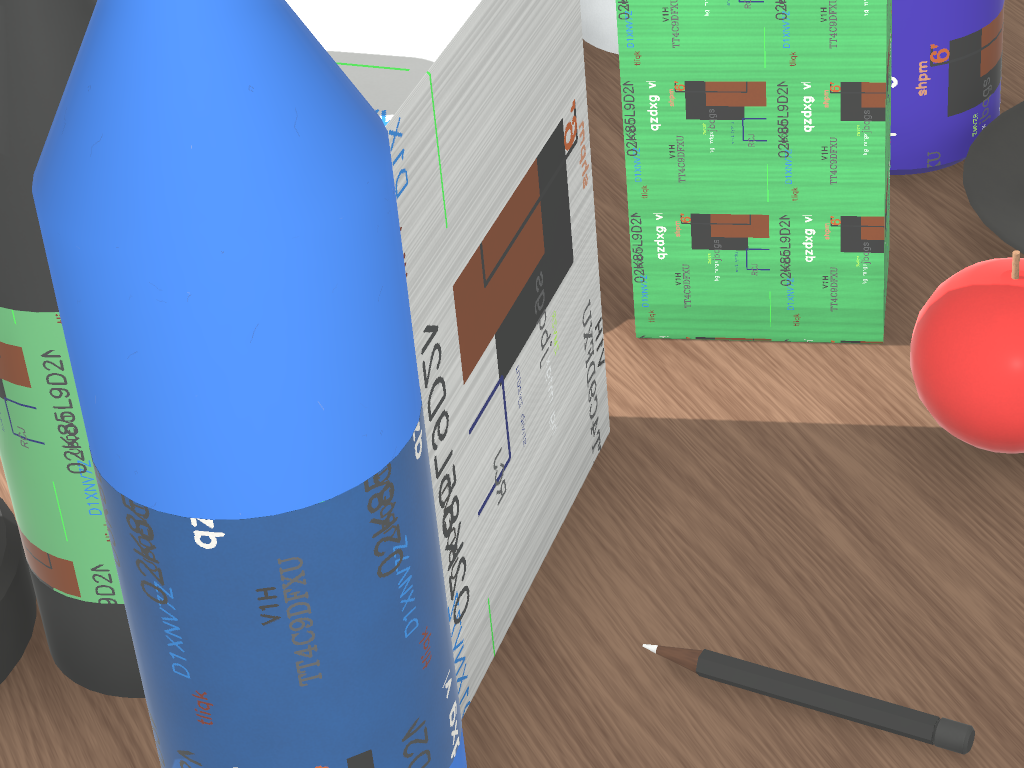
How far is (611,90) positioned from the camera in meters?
1.09

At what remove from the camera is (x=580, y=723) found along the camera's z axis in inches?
29.64

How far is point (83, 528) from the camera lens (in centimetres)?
74.0

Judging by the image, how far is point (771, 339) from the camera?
3.004ft

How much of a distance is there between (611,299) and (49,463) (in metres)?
0.29

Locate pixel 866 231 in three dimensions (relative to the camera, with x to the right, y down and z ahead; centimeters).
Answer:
(13.0, -5.6, 88.1)

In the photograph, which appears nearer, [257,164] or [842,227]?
[257,164]

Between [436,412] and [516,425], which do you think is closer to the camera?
[436,412]

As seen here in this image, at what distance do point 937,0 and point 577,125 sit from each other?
233 millimetres

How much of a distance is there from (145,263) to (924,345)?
0.35 metres

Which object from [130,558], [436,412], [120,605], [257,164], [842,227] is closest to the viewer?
[257,164]

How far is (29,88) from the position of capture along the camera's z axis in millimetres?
666

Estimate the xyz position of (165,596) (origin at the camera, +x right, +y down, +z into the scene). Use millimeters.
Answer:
(-90, 55, 622)

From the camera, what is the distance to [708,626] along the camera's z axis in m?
0.79

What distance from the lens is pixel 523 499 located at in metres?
0.79

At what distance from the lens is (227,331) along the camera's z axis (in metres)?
0.57

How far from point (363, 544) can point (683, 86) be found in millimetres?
301
